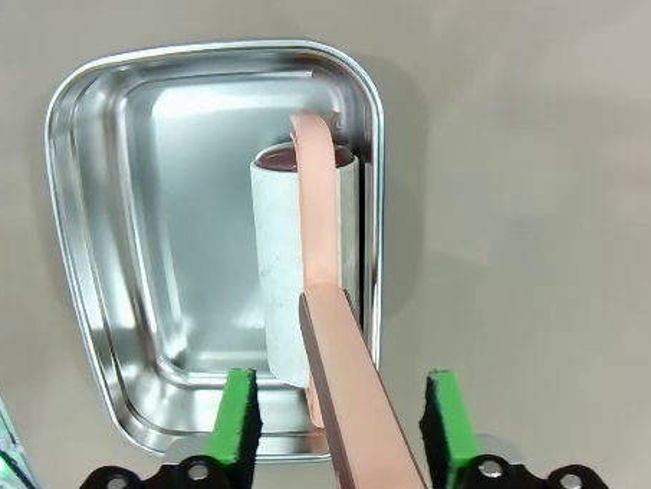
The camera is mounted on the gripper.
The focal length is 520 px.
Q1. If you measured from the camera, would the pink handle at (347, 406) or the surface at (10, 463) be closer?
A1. The pink handle at (347, 406).

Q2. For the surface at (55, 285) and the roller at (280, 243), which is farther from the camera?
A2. The surface at (55, 285).

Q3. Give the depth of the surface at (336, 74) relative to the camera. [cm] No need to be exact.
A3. 21 cm.

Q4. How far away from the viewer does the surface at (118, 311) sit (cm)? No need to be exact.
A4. 24 cm.

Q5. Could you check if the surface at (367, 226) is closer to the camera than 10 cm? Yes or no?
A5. No.

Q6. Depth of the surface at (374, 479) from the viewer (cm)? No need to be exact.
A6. 11 cm.

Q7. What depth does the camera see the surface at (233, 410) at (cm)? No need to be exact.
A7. 13 cm.

